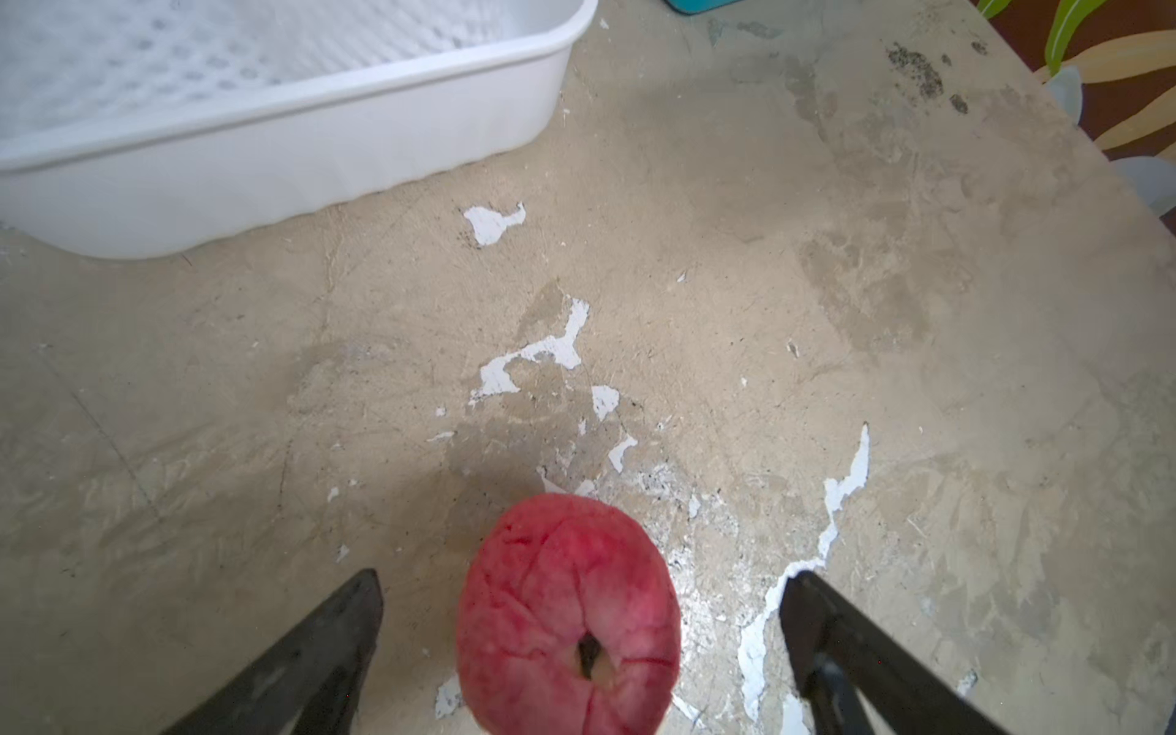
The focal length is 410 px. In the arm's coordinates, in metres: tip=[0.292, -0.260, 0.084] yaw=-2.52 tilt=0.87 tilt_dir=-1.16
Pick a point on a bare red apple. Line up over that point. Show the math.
Bare red apple: pixel (569, 620)
Where the gripper would land: (579, 592)
Error right in the picture ≈ -0.002 m
Error up in the picture ≈ -0.006 m
Picture right, in the arm's axes = (cos(yaw), sin(yaw)) = (cos(-2.52), sin(-2.52)) = (-0.813, -0.582)
Picture up, in the arm's axes = (-sin(yaw), cos(yaw)) = (0.582, -0.813)
Move = error right × picture right + error up × picture up = -0.002 × (-0.813, -0.582) + (-0.006) × (0.582, -0.813) = (-0.002, 0.006) m
Goal = tip + move = (0.292, -0.260) + (-0.002, 0.006) = (0.290, -0.254) m
Length of the move = √((-0.002)² + 0.006²) = 0.006 m
Lined up before the move (within 0.02 m)? 0.006 < 0.02, so yes
